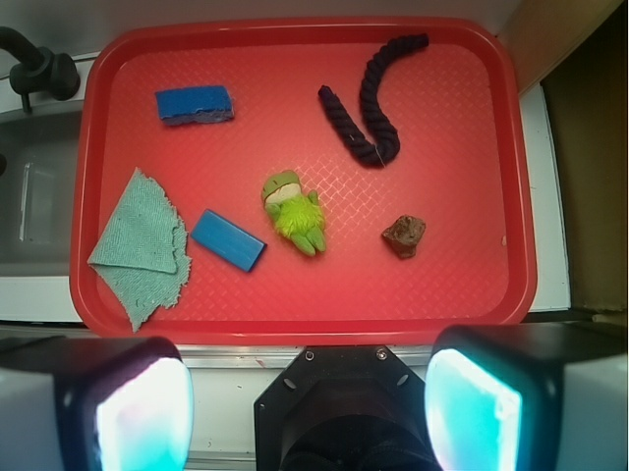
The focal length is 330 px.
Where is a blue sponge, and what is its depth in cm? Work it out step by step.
Pixel: (196, 104)
Edges: (157, 107), (232, 103)
Size in the image = √((232 - 157)² + (107 - 103)²) = 75 px
True size ≈ 7.5 cm
Depth = focal length × true size / size in the image = 330 × 7.5 / 75 = 33.0 cm
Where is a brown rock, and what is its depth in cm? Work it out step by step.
Pixel: (403, 235)
Edges: (392, 249), (423, 221)
Size in the image = √((423 - 392)² + (249 - 221)²) = 42 px
True size ≈ 3.9 cm
Depth = focal length × true size / size in the image = 330 × 3.9 / 42 = 30.6 cm
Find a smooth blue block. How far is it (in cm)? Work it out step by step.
Pixel: (228, 240)
Edges: (197, 222), (257, 259)
Size in the image = √((257 - 197)² + (259 - 222)²) = 70 px
True size ≈ 6.8 cm
Depth = focal length × true size / size in the image = 330 × 6.8 / 70 = 32.1 cm
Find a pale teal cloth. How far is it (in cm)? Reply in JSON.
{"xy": [142, 245], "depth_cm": 31.7}
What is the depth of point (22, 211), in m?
0.345
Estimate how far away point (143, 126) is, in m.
0.328
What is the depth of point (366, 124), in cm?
31.7
